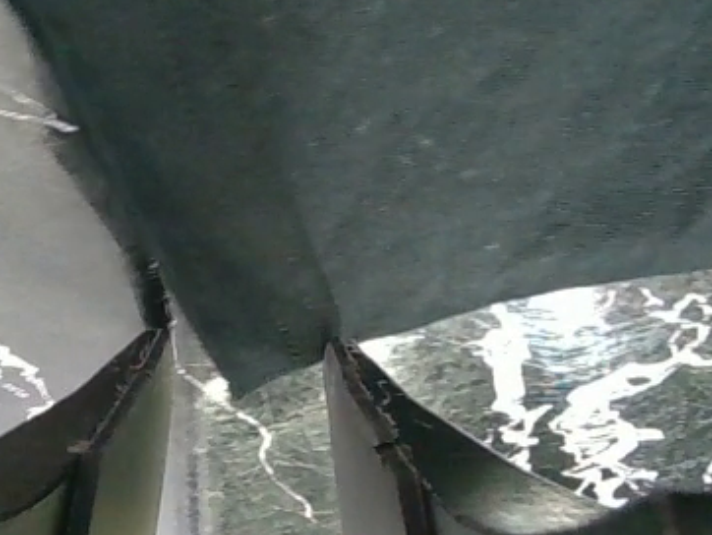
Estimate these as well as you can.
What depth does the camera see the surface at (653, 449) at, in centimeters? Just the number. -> 22.3
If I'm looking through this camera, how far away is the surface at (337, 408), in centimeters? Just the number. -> 13.6
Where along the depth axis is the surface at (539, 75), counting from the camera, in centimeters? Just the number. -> 11.6
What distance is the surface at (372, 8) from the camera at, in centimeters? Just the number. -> 10.2
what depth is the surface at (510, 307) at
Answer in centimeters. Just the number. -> 16.1
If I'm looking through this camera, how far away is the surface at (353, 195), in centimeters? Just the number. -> 12.8
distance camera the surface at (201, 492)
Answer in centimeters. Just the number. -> 20.3
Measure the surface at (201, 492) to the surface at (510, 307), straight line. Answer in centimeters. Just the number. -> 9.9
